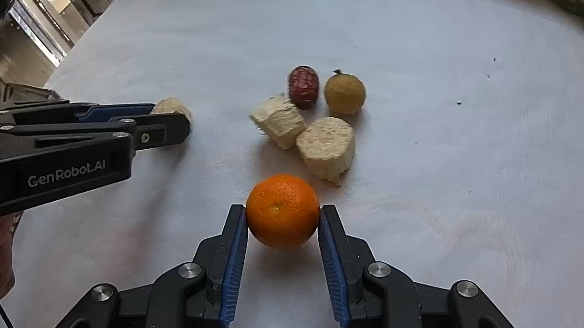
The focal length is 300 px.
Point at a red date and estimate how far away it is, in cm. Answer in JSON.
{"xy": [303, 87], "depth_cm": 16.6}
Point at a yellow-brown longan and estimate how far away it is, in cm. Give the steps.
Pixel: (345, 94)
Edge pixels: (323, 88), (363, 104)
Span in the image = sqrt((363 - 323)**2 + (104 - 88)**2) = 43 px
Physical span ~ 2.3 cm
Depth = focal length * physical span / span in the image = 300 * 2.3 / 43 = 16.0 cm
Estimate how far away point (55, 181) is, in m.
0.078
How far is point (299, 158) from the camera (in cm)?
16.1
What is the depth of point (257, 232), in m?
0.114
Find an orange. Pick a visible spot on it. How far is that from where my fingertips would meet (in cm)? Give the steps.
Where the fingertips would meet: at (279, 220), depth ~ 12.9 cm
Orange: at (283, 211), depth ~ 10.9 cm
Ahead = object depth - fingertip depth = 10.9 - 12.9 = -2.0 cm
Right of the fingertips ~ 0.1 cm
Down from the fingertips ~ -0.9 cm
Distance = sqrt(ahead**2 + right**2 + down**2) = sqrt((-2.0)**2 + 0.1**2 + (-0.9)**2) = 2.2 cm
